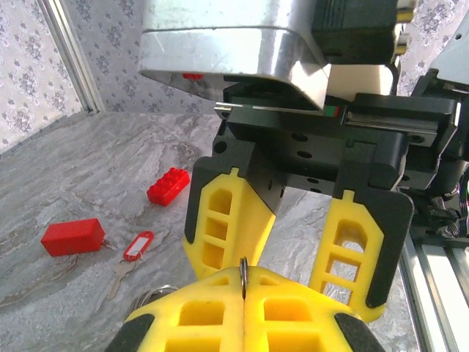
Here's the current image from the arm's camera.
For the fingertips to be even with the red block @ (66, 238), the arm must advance 0.201 m.
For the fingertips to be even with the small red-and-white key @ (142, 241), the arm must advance 0.218 m.
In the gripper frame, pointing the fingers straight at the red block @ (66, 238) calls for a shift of 0.207 m left and 0.140 m down.
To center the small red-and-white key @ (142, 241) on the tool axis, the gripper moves 0.123 m left and 0.156 m down.
